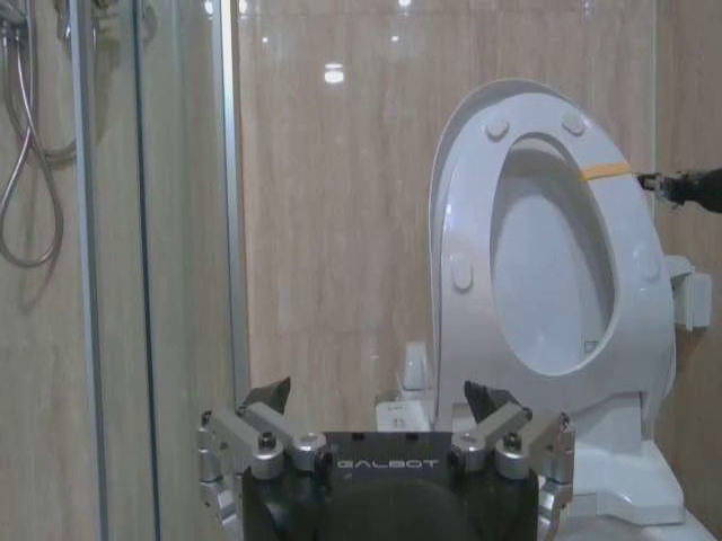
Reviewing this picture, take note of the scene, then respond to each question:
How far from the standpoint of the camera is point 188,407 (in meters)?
0.680

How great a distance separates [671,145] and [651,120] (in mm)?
70

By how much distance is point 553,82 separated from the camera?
0.939 m

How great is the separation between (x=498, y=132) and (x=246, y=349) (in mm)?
659

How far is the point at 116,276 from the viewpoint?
46.3 centimetres

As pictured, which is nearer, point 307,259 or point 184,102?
point 184,102

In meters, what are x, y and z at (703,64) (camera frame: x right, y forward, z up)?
(0.792, 0.835, 0.367)

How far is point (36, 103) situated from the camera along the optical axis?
0.881 m

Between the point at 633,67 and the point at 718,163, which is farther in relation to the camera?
the point at 633,67

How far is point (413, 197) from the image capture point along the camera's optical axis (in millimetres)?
925

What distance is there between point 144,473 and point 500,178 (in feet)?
2.211

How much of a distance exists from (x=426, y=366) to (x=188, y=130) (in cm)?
58.2

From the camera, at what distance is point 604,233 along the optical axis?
0.605m

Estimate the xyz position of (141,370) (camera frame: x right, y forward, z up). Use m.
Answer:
(-0.291, 0.487, -0.093)

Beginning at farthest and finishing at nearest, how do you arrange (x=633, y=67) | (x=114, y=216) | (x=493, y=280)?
(x=633, y=67) > (x=493, y=280) > (x=114, y=216)

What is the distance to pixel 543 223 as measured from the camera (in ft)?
2.194

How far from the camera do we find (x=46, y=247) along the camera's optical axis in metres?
0.891

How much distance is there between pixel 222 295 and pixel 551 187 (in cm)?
70.3

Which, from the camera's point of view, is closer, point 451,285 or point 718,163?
point 451,285

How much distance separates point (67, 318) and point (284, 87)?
0.681m

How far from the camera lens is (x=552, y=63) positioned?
3.090ft

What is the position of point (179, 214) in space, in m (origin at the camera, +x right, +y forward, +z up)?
(-0.321, 0.652, 0.083)

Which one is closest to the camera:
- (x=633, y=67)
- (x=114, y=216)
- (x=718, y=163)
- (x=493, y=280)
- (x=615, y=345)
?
(x=114, y=216)
